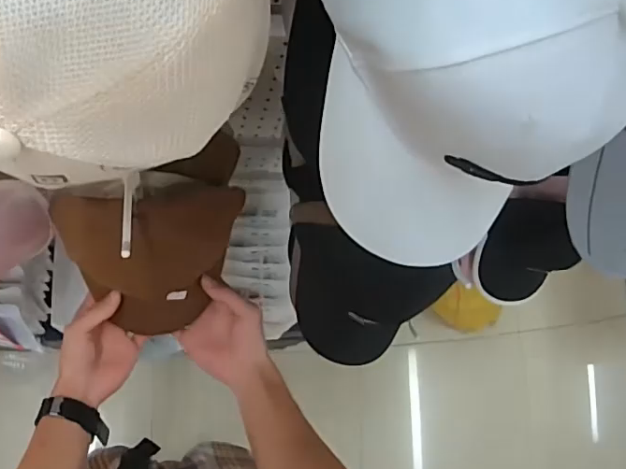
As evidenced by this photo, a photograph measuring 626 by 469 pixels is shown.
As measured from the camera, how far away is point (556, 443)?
208.9 centimetres

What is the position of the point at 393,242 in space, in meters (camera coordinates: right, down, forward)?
(0.050, 0.005, 0.355)

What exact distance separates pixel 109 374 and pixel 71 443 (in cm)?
10.6

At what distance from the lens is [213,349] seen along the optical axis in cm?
64.6

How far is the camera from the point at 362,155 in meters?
0.329

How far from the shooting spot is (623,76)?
218 mm

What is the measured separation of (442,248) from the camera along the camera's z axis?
35.9 cm

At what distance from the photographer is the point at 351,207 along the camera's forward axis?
0.353m

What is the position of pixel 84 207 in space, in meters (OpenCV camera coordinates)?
(-0.204, -0.023, 0.485)

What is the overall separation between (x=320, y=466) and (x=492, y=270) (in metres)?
0.329

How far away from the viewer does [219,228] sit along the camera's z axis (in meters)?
0.577

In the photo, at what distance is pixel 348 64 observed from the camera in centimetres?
30.3

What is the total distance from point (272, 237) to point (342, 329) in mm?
239

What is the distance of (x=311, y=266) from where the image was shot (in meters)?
0.655

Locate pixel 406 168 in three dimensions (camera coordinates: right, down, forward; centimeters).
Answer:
(5.4, -3.6, 32.6)
